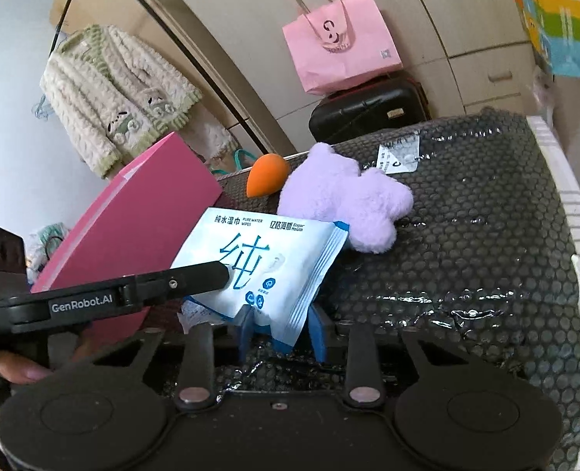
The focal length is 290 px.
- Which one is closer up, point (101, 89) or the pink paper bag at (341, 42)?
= pink paper bag at (341, 42)
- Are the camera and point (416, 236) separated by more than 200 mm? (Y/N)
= N
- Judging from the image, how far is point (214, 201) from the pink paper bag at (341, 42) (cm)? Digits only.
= 65.0
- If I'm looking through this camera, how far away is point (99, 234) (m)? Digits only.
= 0.250
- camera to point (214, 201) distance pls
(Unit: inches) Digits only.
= 15.1
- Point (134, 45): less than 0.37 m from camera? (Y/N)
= N
